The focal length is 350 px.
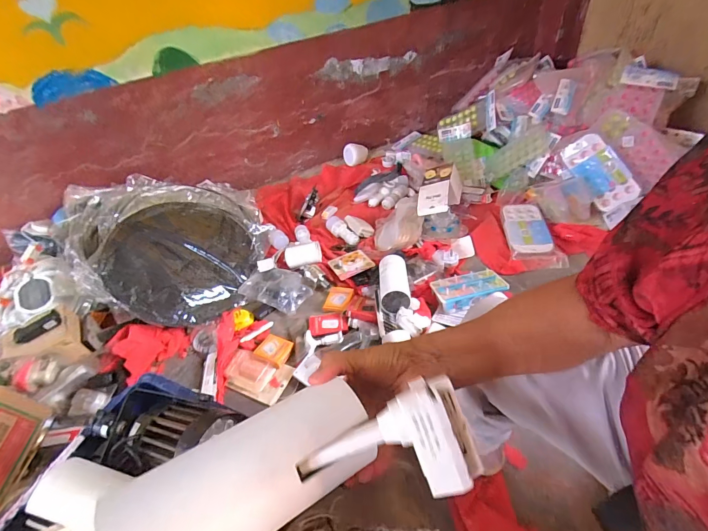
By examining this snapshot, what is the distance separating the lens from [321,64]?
143.4 cm

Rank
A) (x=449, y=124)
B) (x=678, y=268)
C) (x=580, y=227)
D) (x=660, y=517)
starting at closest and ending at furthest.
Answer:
(x=678, y=268) → (x=660, y=517) → (x=580, y=227) → (x=449, y=124)

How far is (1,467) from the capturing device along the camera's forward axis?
2.302 feet

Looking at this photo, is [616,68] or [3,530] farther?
[616,68]

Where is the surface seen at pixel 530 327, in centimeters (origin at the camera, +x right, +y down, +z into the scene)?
(16.6, 5.9, 33.3)

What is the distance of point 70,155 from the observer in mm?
1246

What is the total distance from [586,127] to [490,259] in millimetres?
624

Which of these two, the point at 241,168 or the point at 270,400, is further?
the point at 241,168

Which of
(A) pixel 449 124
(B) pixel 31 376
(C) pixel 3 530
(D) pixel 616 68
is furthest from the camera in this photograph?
(A) pixel 449 124

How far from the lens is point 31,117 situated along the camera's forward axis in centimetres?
114.4

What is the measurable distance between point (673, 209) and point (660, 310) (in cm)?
7.1

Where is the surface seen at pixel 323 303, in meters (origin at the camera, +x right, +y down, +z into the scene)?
(-0.093, 0.115, 1.061)

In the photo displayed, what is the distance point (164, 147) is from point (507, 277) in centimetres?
128.2

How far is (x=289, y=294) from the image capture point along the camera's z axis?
104.5cm

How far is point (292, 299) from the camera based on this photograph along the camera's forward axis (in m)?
1.038

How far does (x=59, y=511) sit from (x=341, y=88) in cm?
149.4

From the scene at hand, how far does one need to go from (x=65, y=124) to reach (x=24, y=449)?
3.286 ft

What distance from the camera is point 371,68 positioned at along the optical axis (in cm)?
145.7

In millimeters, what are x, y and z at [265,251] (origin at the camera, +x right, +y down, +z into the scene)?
(-304, -49, 1211)

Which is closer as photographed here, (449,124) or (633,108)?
(633,108)

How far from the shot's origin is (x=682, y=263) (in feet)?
0.682

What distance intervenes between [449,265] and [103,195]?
116.4 centimetres

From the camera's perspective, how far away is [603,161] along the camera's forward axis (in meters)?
1.169
